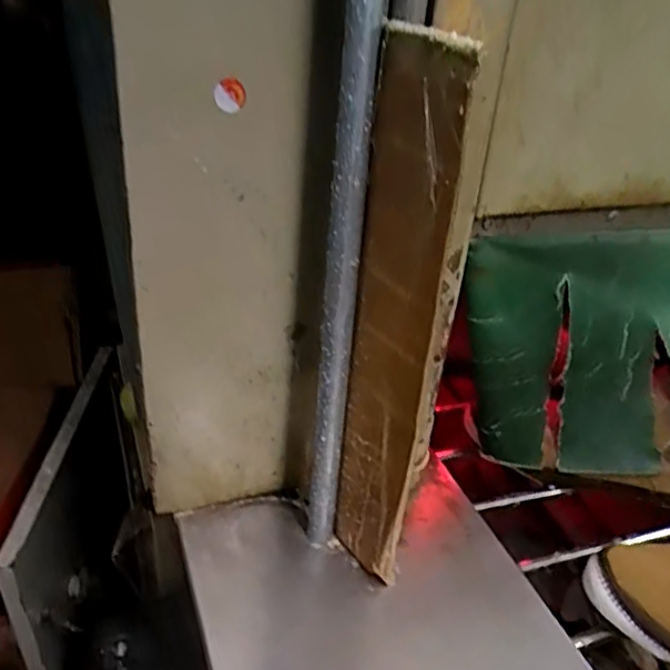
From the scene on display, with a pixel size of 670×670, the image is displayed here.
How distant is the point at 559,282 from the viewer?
535mm

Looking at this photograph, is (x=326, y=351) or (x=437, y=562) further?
(x=437, y=562)

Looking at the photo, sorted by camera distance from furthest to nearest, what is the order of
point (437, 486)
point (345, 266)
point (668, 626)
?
point (437, 486), point (668, 626), point (345, 266)

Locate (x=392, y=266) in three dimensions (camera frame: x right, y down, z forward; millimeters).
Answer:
(33, -39, 376)

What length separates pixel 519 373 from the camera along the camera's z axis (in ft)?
1.866

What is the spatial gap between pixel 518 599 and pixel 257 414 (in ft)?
0.781

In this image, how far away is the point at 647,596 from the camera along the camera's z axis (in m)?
0.472

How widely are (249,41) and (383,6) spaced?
0.084m

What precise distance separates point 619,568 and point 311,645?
0.772 feet

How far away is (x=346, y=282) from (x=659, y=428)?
1.146 ft

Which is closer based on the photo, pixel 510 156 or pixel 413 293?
pixel 413 293

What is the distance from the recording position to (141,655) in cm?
62.3

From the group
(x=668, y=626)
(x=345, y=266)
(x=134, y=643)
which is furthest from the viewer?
(x=134, y=643)

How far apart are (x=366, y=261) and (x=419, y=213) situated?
0.200 feet

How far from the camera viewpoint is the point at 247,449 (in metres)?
0.513

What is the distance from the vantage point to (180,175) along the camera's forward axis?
0.528 meters

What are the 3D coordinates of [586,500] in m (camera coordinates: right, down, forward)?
(0.333, 0.220, 0.872)

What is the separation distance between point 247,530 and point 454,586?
0.164m

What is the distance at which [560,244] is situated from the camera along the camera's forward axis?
526mm

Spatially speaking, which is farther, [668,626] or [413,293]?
[668,626]

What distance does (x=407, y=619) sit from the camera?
0.482m

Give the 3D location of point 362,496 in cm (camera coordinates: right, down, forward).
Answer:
(1.9, 11.3, 46.2)

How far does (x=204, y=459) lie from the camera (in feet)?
1.649
